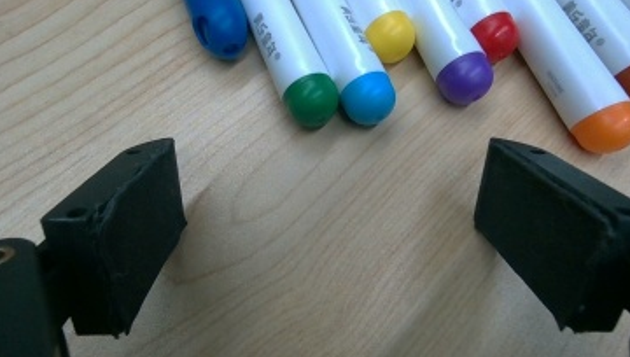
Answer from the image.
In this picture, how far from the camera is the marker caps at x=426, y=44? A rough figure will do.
Approx. 114 mm.
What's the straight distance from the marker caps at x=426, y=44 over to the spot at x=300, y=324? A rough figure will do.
Approx. 87 mm.
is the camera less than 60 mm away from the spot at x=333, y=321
No.
